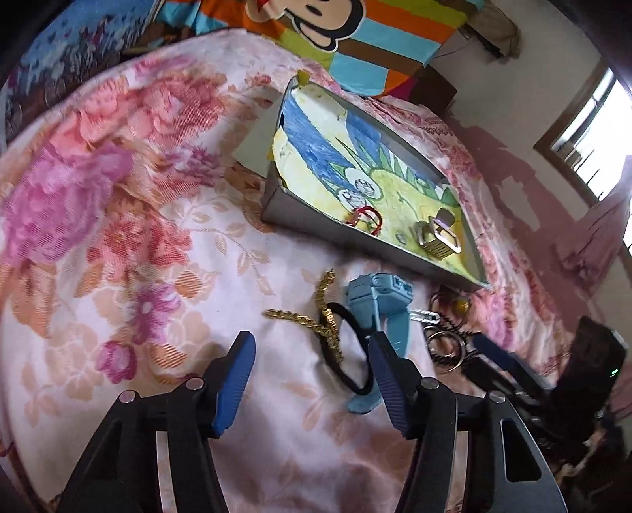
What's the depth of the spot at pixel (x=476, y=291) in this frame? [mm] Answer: The depth is 297 mm.
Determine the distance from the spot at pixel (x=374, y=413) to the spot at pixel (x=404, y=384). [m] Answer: ~0.080 m
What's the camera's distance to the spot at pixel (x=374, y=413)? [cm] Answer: I'd estimate 13.7 cm.
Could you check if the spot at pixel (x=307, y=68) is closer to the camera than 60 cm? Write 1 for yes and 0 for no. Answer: 1
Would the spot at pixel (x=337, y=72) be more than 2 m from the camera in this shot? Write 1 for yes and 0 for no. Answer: 0
